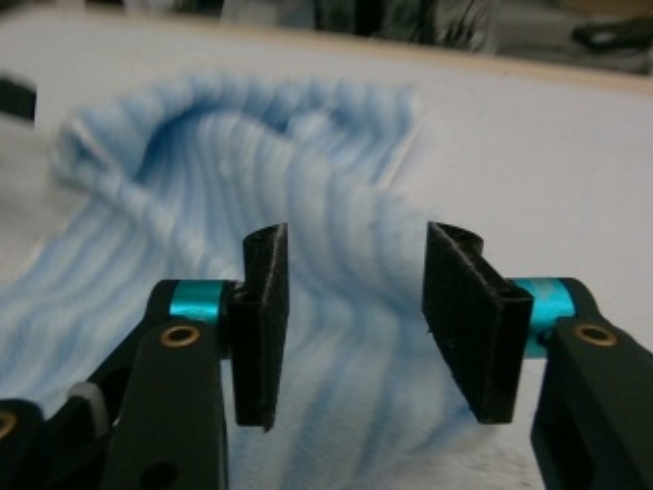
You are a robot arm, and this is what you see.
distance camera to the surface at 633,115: 295 millimetres
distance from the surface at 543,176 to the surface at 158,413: 256 millimetres
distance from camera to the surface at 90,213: 250 millimetres
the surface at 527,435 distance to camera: 155 millimetres
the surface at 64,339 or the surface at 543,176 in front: The surface at 64,339
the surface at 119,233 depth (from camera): 236 millimetres
